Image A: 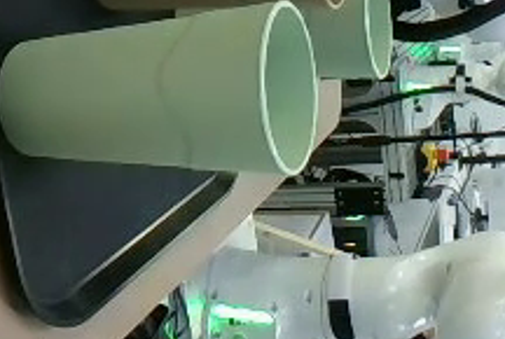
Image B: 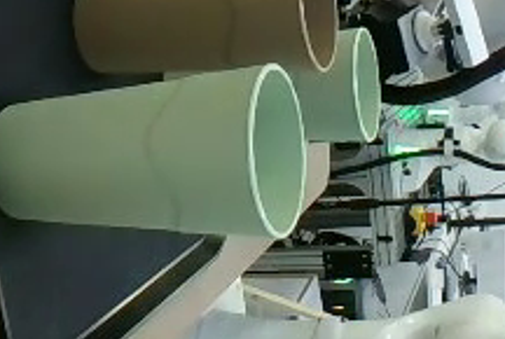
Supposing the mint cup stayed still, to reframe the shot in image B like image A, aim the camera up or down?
Down
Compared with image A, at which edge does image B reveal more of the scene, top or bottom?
Top
